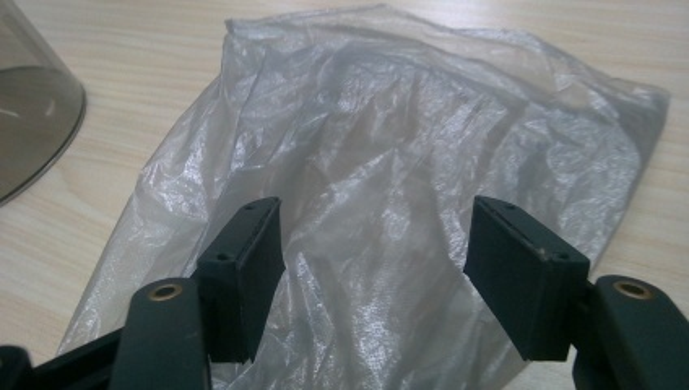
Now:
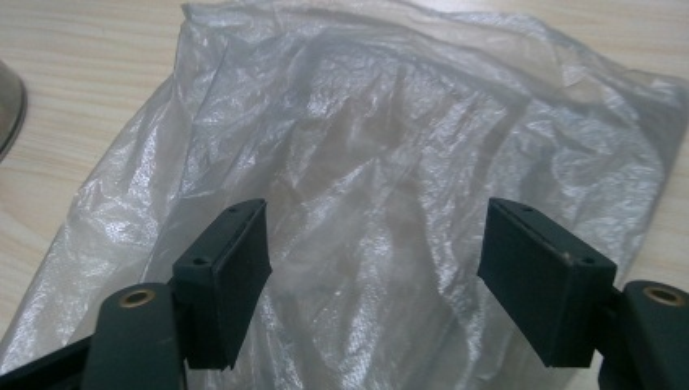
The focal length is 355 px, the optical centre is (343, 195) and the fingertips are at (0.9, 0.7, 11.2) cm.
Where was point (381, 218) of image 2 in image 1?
[399, 196]
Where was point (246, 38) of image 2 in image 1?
[280, 49]
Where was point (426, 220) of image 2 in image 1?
[438, 199]
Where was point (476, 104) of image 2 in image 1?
[481, 105]
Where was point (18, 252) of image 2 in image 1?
[84, 224]
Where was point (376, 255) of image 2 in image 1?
[395, 224]
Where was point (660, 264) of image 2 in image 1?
[639, 240]
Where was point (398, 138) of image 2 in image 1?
[414, 132]
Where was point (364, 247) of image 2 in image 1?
[385, 218]
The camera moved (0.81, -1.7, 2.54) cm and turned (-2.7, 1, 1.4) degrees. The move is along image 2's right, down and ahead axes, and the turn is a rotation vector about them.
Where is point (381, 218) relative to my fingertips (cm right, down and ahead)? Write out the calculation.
Match in image 1: (399, 196)
Lens distortion: small
With the camera's turn undone = (399, 196) rotated by (2.7, -1, -1.4) degrees = (393, 178)
Parallax in y = 178 - 218 = -40 px
Pixels from centre = 178 - 195 = -17 px
Depth = (focal length * move down - pixels from centre * move ahead) / parallax = (355 * (-1.7) - (-17) * 2.54) / (-40) = (-603.5 - (-43.18)) / (-40) = -560.32 / (-40) = 14.0 cm
Right of the camera = (x - centre x) * depth / focal length = (381 - 343) * 14.0 / 355 = 1.5 cm
Down from the camera = (y - centre y) * depth / focal length = (218 - 195) * 14.0 / 355 = 0.9 cm
From the fingertips = (right, down, depth) - fingertips = (1.5, 0.9, 14.0) - (0.9, 0.7, 11.2) = (0.6, 0.2, 2.8) cm
Between the fingers? no
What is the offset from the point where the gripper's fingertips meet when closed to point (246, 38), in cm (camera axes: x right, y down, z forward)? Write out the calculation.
Match in image 1: (280, 49)
Lens distortion: small
With the camera's turn undone = (280, 49) rotated by (2.7, -1, -1.4) degrees = (268, 30)
Parallax in x = 268 - 246 = 22 px
Pixels from centre = 268 - 343 = -75 px
Depth = (focal length * move right - pixels from centre * move ahead) / parallax = (355 * 0.81 - (-75) * 2.54) / 22 = (287.55 - (-190.5)) / 22 = 478.05 / 22 = 21.7 cm
Right of the camera = (x - centre x) * depth / focal length = (246 - 343) * 21.7 / 355 = -5.9 cm
Down from the camera = (y - centre y) * depth / focal length = (38 - 195) * 21.7 / 355 = -9.6 cm
From the fingertips = (right, down, depth) - fingertips = (-5.9, -9.6, 21.7) - (0.9, 0.7, 11.2) = (-6.8, -10.3, 10.5) cm
Between the fingers? no
